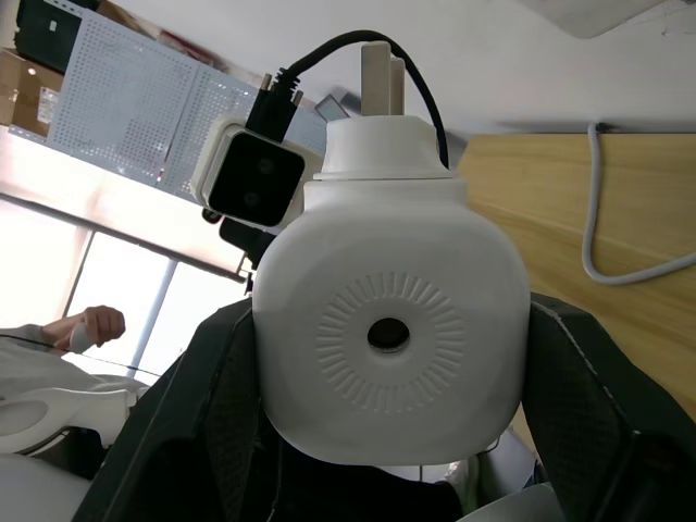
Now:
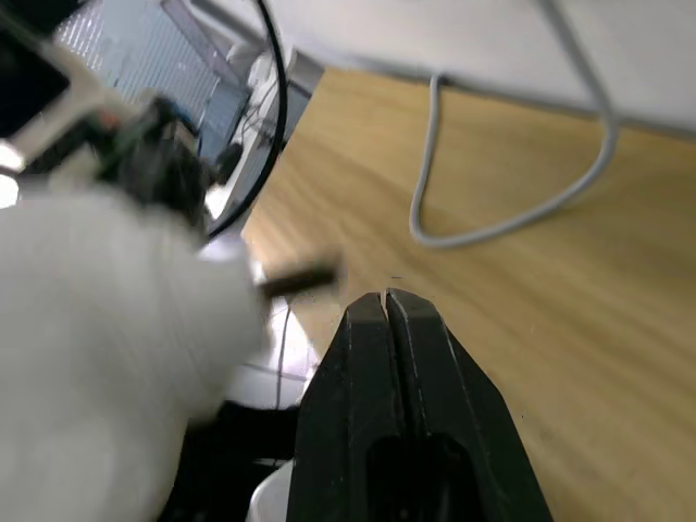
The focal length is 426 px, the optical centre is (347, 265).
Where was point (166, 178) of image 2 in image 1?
hidden
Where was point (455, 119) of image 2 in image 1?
[622, 159]
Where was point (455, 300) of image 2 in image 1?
[650, 336]
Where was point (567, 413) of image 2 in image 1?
out of view
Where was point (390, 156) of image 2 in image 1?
[552, 204]
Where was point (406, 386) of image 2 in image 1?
on the gripper
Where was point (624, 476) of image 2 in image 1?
out of view
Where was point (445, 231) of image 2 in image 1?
[627, 267]
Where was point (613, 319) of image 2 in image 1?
out of view
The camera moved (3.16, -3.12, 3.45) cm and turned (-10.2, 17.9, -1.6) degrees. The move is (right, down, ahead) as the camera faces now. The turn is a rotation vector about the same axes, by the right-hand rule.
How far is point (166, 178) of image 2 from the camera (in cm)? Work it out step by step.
Same point in image 1: hidden, so can't triangulate
Estimated depth ~ 16.6 cm
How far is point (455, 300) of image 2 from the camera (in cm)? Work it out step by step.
Same point in image 1: (650, 336)
Lens distortion: small
Corrected for the turn = (650, 336) rotated by (10.2, -17.9, 1.6) degrees = (478, 260)
Disparity in y = 260 - 300 = -40 px
Pixels from centre = 260 - 265 = -5 px
Depth = (focal length * move down - pixels from centre * move ahead) / disparity = (426 * (-3.12) - (-5) * 3.45) / (-40) = (-1329.12 - (-17.25)) / (-40) = -1311.87 / (-40) = 32.8 cm
